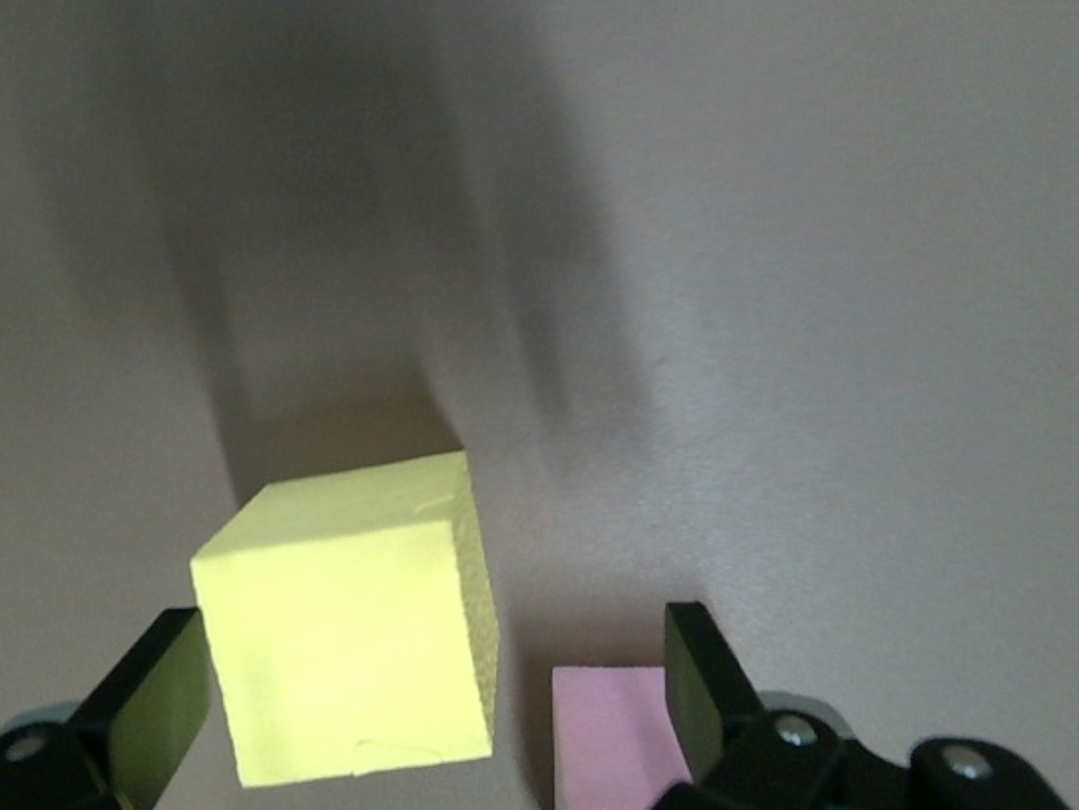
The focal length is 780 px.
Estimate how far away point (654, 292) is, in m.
0.227
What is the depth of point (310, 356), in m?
0.233
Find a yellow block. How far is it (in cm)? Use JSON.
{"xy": [344, 589], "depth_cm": 17.7}
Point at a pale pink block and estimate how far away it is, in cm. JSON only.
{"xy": [619, 758], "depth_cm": 19.8}
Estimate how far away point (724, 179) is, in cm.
22.3
